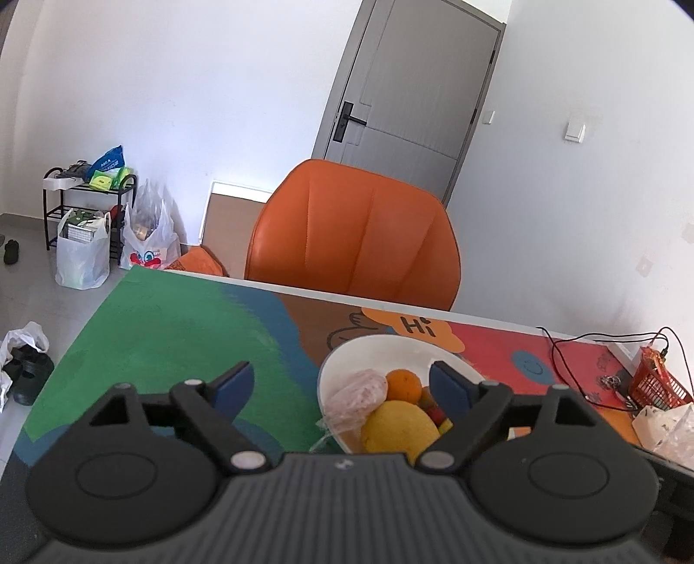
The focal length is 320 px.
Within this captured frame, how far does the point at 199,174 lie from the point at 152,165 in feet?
1.014

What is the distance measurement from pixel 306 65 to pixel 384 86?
443 mm

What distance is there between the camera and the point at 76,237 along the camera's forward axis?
117.1 cm

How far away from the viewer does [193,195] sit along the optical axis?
64.63 inches

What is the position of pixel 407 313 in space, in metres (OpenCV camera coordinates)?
(0.103, 0.038, 0.509)

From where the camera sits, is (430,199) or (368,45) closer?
(430,199)

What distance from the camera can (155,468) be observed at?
50 millimetres

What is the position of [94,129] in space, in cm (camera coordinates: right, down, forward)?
(-147.3, -94.7, 129.8)

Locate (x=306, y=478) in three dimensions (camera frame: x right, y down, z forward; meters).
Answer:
(-0.007, 0.036, 0.054)

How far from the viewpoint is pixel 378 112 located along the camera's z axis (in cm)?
159.0

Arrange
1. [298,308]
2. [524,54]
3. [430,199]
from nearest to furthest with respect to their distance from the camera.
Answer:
[298,308]
[430,199]
[524,54]

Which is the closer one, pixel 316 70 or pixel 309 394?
pixel 309 394

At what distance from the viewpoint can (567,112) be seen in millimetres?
972

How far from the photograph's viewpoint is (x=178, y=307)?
1.150 ft

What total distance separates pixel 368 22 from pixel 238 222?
4.426ft

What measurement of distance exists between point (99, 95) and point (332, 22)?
140.0cm

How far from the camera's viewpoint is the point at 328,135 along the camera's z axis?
5.308 ft

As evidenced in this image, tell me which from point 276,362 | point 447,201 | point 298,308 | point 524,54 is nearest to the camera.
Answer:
point 276,362

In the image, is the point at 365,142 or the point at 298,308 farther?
the point at 365,142

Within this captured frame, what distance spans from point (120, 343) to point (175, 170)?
1640 mm

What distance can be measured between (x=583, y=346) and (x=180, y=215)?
6.413ft

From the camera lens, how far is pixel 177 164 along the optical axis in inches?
60.63

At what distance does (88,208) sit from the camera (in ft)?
4.497
